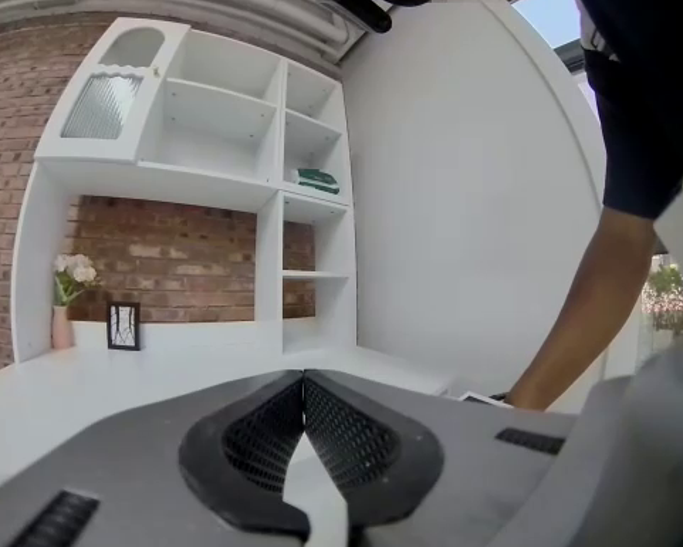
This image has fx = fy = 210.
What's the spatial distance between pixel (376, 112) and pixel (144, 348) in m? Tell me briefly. Best guess: 1.575 m.
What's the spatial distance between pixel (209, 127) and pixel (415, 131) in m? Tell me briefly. Best guess: 0.929 m.
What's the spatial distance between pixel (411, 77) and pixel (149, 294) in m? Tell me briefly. Best guess: 1.586 m.
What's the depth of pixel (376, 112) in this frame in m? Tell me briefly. Close to 1.074 m.
